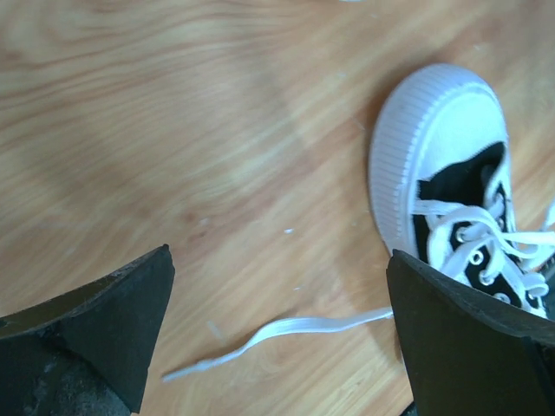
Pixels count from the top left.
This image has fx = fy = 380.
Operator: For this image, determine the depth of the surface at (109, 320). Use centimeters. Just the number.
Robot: 9
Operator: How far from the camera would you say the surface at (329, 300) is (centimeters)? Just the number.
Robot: 25
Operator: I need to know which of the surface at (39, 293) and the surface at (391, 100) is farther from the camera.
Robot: surface at (391, 100)
